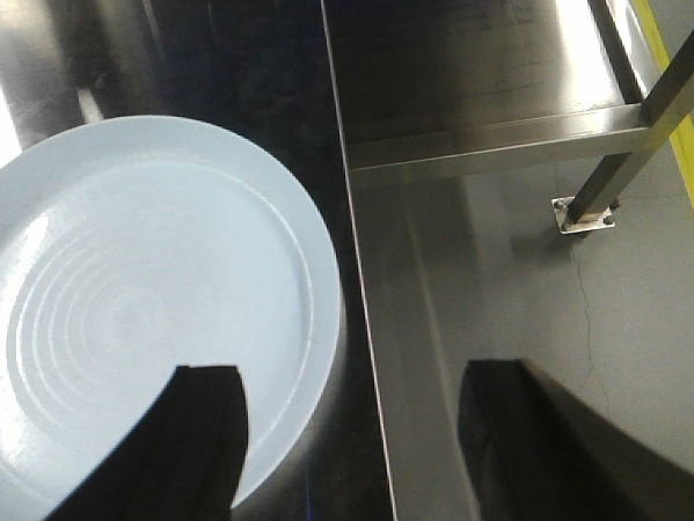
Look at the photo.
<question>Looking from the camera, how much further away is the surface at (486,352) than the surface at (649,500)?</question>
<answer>~976 mm.</answer>
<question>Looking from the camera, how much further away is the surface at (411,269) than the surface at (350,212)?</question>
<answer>~850 mm.</answer>
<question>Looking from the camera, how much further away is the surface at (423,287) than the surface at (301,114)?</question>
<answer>~812 mm.</answer>
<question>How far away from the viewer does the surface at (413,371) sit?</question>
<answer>~1044 mm.</answer>
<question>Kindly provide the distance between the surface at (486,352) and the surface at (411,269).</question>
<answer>~207 mm.</answer>
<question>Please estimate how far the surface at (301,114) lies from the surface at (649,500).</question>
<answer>~250 mm.</answer>
